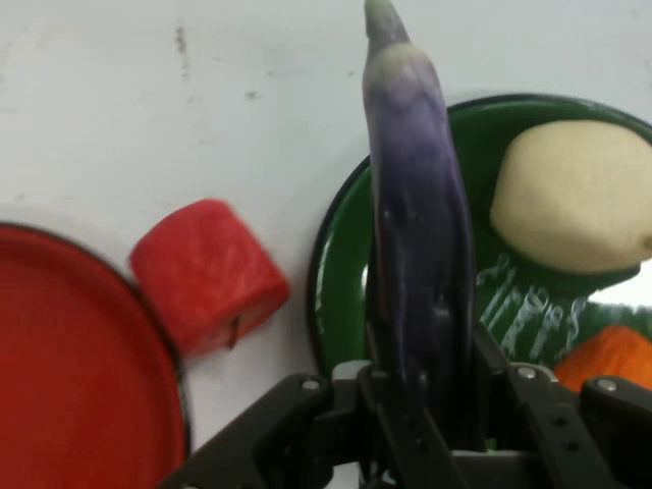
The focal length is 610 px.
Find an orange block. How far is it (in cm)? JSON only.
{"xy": [611, 361], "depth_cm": 26.7}
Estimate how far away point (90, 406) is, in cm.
32.0
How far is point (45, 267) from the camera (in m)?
0.329
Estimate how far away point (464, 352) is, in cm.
16.0
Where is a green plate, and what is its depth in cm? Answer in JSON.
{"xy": [341, 295], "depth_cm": 30.8}
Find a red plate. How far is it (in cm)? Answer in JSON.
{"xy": [71, 378], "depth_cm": 32.5}
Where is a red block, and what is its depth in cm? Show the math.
Pixel: (209, 276)
Edges: (156, 315), (257, 238)
Size in pixels = √((257 - 156)² + (315 - 238)²) = 127 px
Real size ≈ 5.8 cm
Distance from the camera = focal length · real size / size in pixels = 610 · 5.8 / 127 = 27.9 cm
